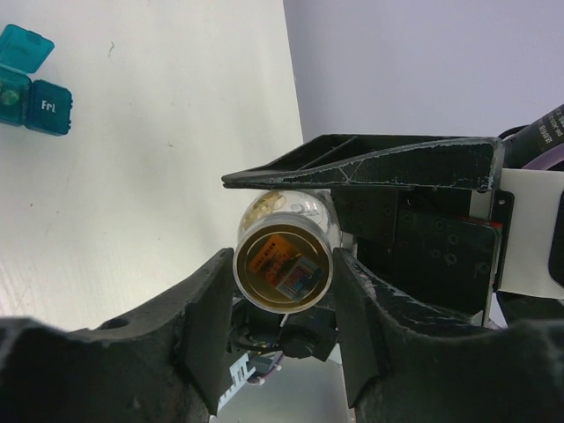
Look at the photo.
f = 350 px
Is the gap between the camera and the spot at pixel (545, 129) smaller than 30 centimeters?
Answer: yes
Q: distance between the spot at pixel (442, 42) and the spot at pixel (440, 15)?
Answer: approximately 4.2 centimeters
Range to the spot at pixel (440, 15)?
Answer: approximately 54.8 centimeters
